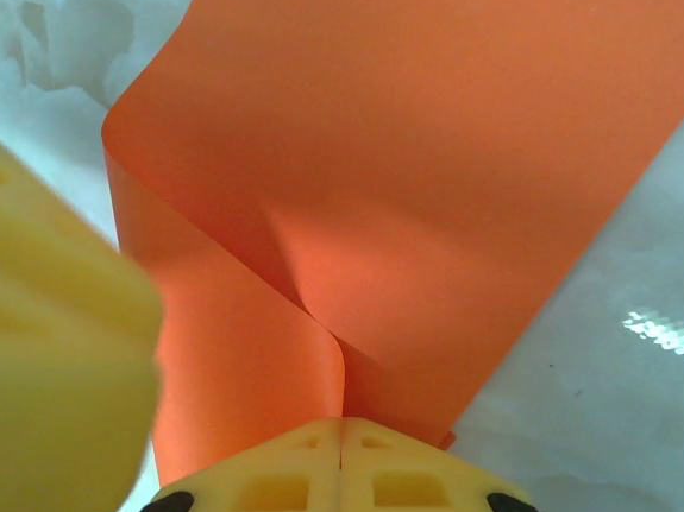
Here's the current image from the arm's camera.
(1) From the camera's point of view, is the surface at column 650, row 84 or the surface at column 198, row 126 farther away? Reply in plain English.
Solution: It's the surface at column 198, row 126.
